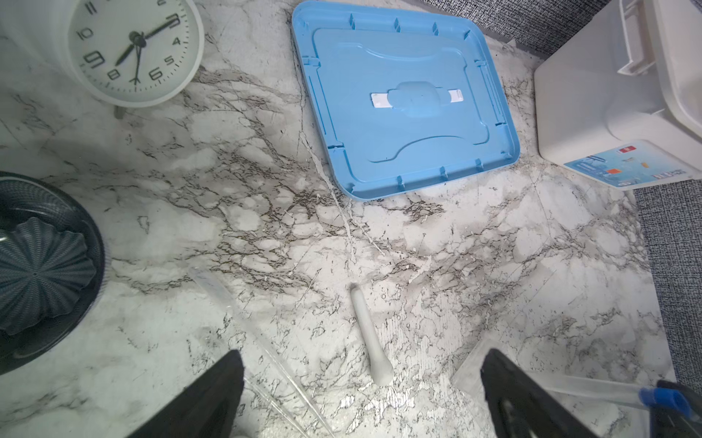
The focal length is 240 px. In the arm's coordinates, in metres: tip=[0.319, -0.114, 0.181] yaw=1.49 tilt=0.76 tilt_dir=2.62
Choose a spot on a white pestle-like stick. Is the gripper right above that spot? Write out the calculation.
White pestle-like stick: at (381, 367)
Going straight down, the gripper lands at: (294, 313)
Gap right in the picture ≈ 0.090 m
Gap up in the picture ≈ -0.053 m
Picture right, in the arm's axes = (cos(yaw), sin(yaw)) = (cos(1.49), sin(1.49)) = (0.081, 0.997)
Picture up, in the arm's axes = (-sin(yaw), cos(yaw)) = (-0.997, 0.081)
Move = gap right × picture right + gap up × picture up = 0.090 × (0.081, 0.997) + (-0.053) × (-0.997, 0.081) = (0.060, 0.085) m
Goal = tip + move = (0.319, -0.114) + (0.060, 0.085) = (0.379, -0.029) m
Length of the move = √(0.060² + 0.085²) = 0.104 m
Lined up (within 0.02 m)? 0.104 ≥ 0.02, so no
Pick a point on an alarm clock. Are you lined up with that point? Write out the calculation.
Alarm clock: at (125, 47)
Going straight down, the gripper lands at: (294, 313)
Gap right in the picture ≈ -0.142 m
Gap up in the picture ≈ 0.192 m
Picture right, in the arm's axes = (cos(yaw), sin(yaw)) = (cos(1.49), sin(1.49)) = (0.081, 0.997)
Picture up, in the arm's axes = (-sin(yaw), cos(yaw)) = (-0.997, 0.081)
Move = gap right × picture right + gap up × picture up = -0.142 × (0.081, 0.997) + 0.192 × (-0.997, 0.081) = (-0.203, -0.126) m
Goal = tip + move = (0.319, -0.114) + (-0.203, -0.126) = (0.116, -0.240) m
Length of the move = √((-0.203)² + (-0.126)²) = 0.239 m
Lined up (within 0.02 m)? 0.239 ≥ 0.02, so no
